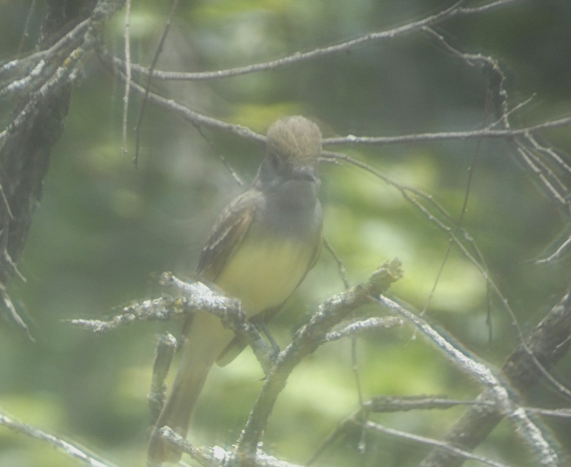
How far should the jaws open to grab the bird near (x=250, y=263) in millimeters? A rough figure will do.
54 millimetres.
Determine the length of the bird near (x=250, y=263). Report lengths in millimeters. A rough figure will do.
204 millimetres.
Let me know the depth of the bird near (x=250, y=263). Report lengths in millimeters. A rough figure will do.
744 millimetres.
